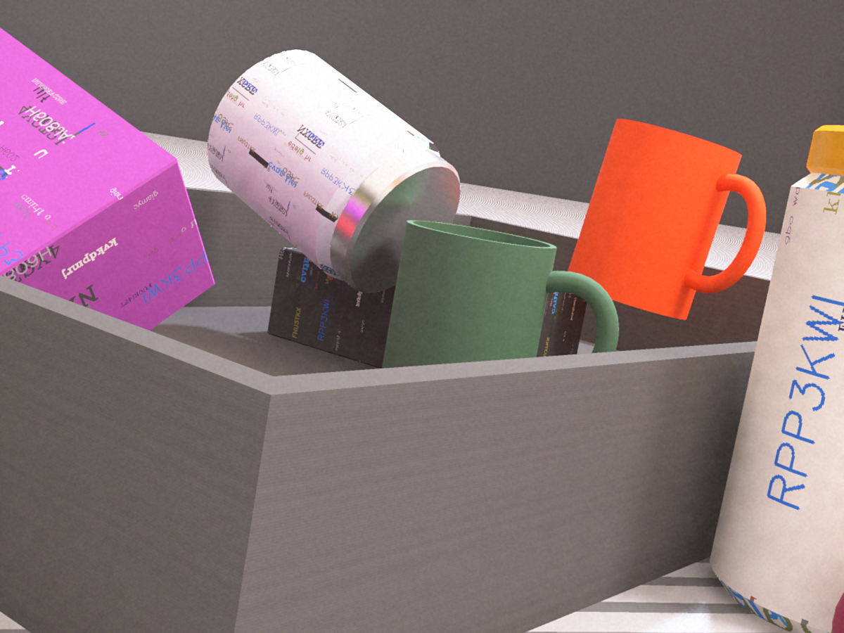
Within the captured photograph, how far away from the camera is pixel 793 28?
14.892 feet

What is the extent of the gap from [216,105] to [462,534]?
145.60 inches

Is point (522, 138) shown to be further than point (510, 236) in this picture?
Yes

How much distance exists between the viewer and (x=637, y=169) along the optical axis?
68.1cm

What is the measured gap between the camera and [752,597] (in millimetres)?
356

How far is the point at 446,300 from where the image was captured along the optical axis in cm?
52.4

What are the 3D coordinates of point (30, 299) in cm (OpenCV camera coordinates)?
(-9.1, -0.4, 27.1)

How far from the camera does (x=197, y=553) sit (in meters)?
0.23

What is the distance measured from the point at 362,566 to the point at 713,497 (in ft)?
0.61

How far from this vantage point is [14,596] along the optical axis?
0.897ft

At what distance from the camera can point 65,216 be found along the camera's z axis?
0.37 metres

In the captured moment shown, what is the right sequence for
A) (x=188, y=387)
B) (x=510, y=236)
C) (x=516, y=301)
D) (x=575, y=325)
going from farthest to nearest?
(x=575, y=325)
(x=510, y=236)
(x=516, y=301)
(x=188, y=387)

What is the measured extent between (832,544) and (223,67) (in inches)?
144.69

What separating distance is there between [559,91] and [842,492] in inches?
158.64

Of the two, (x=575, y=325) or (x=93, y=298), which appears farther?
(x=575, y=325)

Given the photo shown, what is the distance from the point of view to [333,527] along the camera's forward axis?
0.24 meters

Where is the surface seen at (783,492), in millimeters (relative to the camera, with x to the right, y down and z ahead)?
(109, 53, 348)

